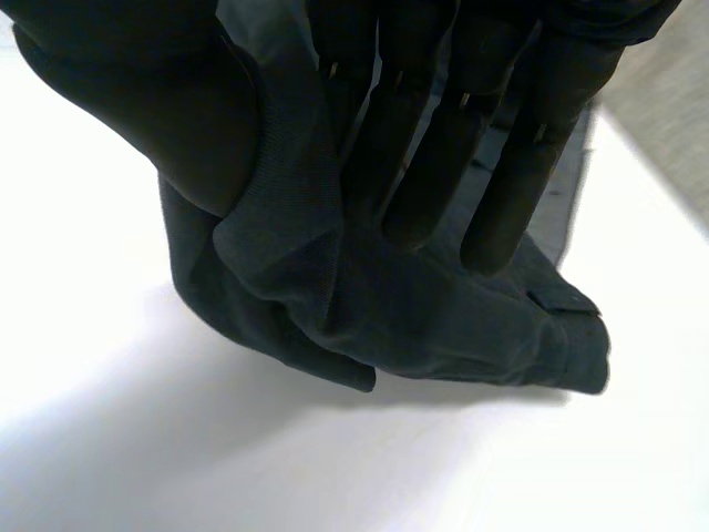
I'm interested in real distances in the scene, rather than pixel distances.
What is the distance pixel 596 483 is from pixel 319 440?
8.36 inches

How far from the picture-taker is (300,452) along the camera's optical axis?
26.3 centimetres

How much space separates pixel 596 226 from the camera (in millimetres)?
439

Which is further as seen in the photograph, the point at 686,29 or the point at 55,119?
the point at 686,29

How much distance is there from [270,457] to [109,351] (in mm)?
113

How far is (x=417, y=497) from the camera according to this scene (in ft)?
0.900

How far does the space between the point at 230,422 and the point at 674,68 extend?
670mm

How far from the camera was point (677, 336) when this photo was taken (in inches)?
16.14

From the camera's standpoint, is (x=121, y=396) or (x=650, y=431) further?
(x=650, y=431)

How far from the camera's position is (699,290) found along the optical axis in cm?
46.1

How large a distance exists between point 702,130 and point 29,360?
2.399ft

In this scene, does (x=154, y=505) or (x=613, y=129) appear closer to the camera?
(x=154, y=505)

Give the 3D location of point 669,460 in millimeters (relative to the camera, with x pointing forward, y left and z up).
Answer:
(348, -257, -159)

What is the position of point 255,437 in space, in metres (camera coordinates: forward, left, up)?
(0.258, 0.057, -0.104)

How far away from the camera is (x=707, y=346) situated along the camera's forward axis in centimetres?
42.0

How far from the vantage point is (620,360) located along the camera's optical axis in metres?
0.369

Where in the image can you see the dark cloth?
(443,321)

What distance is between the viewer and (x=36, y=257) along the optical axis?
0.262 metres
